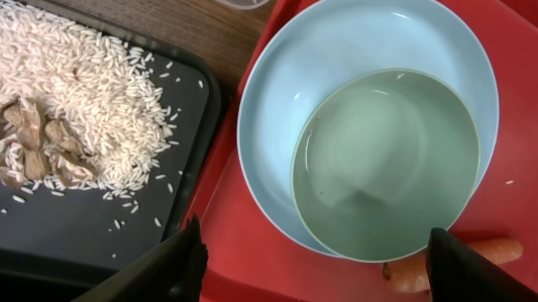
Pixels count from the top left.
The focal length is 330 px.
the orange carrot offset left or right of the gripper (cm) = right 6
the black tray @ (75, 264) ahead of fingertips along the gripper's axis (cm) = 8
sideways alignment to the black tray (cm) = left 16
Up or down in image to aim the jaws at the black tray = down
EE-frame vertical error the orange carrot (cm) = down 12
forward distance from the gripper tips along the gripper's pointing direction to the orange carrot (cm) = 9
